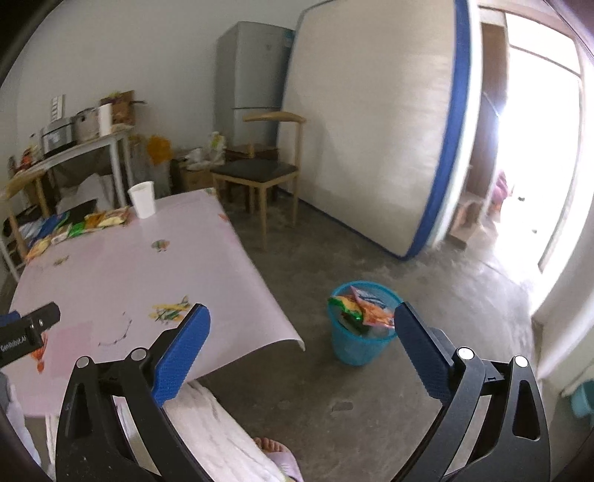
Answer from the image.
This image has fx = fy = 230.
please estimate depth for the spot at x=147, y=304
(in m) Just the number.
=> 0.285
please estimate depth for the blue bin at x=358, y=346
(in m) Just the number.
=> 0.606
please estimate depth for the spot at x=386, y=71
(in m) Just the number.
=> 0.960
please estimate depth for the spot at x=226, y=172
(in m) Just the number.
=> 1.133
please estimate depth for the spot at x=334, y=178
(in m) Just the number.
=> 1.495
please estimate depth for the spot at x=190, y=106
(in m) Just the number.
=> 1.837
